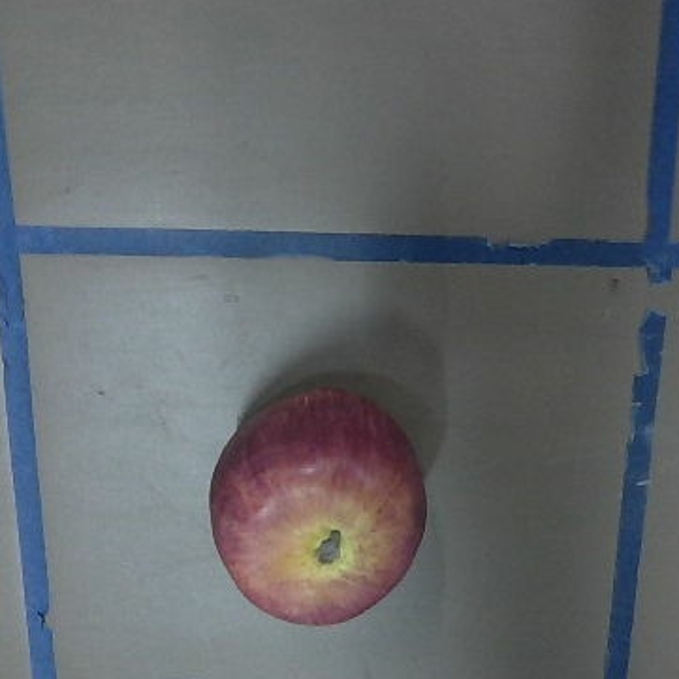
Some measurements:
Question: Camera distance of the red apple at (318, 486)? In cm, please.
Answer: 27.8 cm.

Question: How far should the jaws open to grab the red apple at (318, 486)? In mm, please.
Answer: 72 mm.

